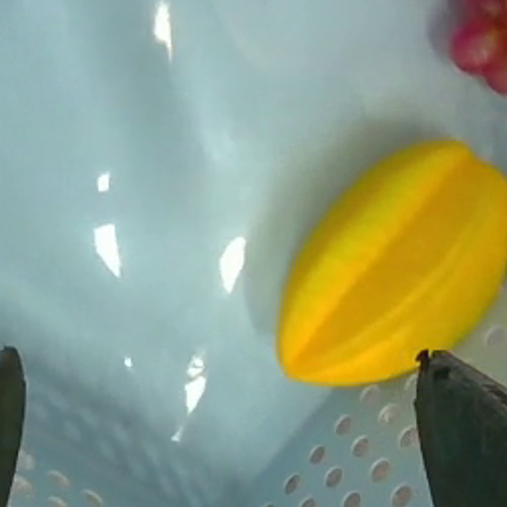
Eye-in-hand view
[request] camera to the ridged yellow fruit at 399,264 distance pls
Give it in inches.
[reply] Maybe 10.0 inches.
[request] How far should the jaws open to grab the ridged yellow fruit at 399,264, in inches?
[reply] About 2.5 inches across.
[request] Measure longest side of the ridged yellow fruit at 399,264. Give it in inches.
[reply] My estimate is 3.7 inches.
